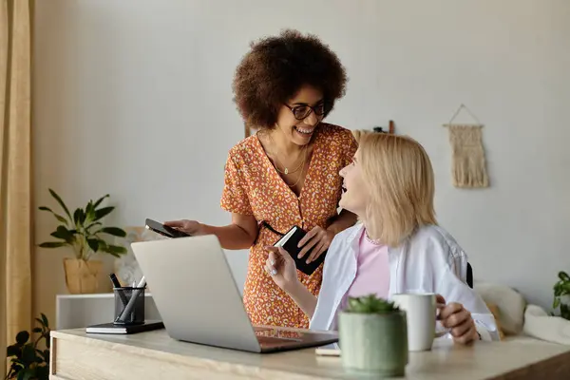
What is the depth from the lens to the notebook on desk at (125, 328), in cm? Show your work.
Opposite edges: (85, 329), (164, 327)
Real size parallel to the image plane ≈ 15.9 cm
Size in pixels = √((164 - 85)² + (329 - 327)²) = 79 px
Focal length ≈ 690 px
Distance from the camera = focal length × real size / size in pixels = 690 × 15.9 / 79 = 138.9 cm
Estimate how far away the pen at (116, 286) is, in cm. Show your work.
Opposite edges: (110, 273), (125, 303)
Real size parallel to the image plane ≈ 7.2 cm
Size in pixels = √((125 - 110)² + (303 - 273)²) = 34 px
Distance from the camera = focal length × real size / size in pixels = 690 × 7.2 / 34 = 146.1 cm
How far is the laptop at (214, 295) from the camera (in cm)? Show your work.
Opposite edges: (131, 245), (337, 339)
Real size parallel to the image plane ≈ 36.5 cm
Size in pixels = √((337 - 131)² + (339 - 245)²) = 226 px
Distance from the camera = focal length × real size / size in pixels = 690 × 36.5 / 226 = 111.4 cm
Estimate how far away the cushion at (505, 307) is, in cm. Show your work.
Opposite edges: (483, 282), (518, 333)
Real size parallel to the image plane ≈ 29.7 cm
Size in pixels = √((518 - 483)² + (333 - 282)²) = 62 px
Distance from the camera = focal length × real size / size in pixels = 690 × 29.7 / 62 = 330.5 cm
